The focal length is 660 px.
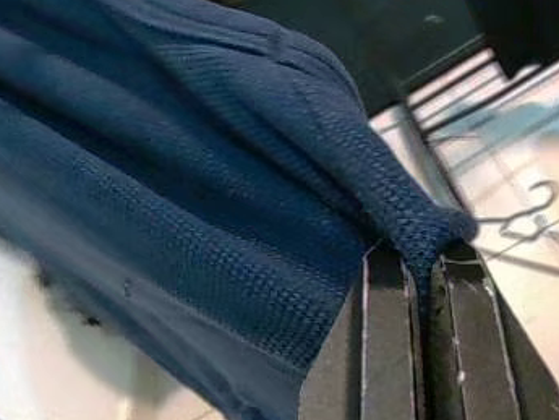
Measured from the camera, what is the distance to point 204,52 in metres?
0.123

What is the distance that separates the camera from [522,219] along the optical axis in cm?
106.1

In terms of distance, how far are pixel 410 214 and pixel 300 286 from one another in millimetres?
25

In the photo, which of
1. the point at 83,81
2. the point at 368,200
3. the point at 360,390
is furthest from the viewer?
the point at 83,81

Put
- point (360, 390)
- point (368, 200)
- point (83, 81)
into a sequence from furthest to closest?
point (83, 81) → point (368, 200) → point (360, 390)

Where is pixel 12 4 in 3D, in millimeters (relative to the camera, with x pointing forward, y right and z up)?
(147, -57, 45)

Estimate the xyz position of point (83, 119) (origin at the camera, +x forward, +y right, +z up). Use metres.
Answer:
(0.135, -0.038, 0.018)

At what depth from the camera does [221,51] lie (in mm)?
122

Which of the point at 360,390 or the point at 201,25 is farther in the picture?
the point at 201,25

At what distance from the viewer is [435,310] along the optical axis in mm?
79

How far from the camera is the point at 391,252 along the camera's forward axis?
0.087 meters

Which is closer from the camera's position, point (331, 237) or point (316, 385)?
point (316, 385)

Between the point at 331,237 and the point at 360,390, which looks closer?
the point at 360,390

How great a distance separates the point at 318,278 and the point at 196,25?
5.5 cm

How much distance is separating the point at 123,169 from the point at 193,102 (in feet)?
0.064

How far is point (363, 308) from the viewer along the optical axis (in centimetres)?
7.8

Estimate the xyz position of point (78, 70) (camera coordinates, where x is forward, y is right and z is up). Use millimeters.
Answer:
(138, -41, 29)

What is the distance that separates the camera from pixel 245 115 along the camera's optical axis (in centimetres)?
11.6

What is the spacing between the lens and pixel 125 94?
132mm

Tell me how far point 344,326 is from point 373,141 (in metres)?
0.034

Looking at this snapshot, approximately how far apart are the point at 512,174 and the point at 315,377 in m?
1.144

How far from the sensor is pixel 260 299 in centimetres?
11.0
